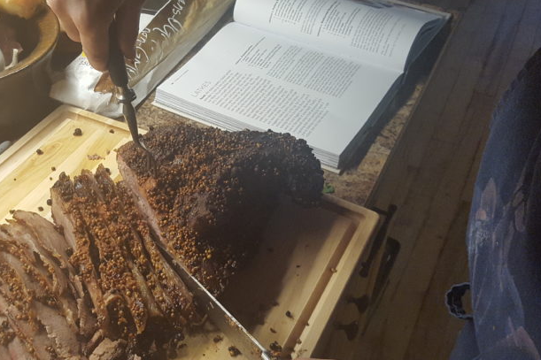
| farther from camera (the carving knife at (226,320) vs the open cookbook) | The open cookbook |
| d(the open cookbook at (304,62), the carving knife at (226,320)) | 0.35 m |
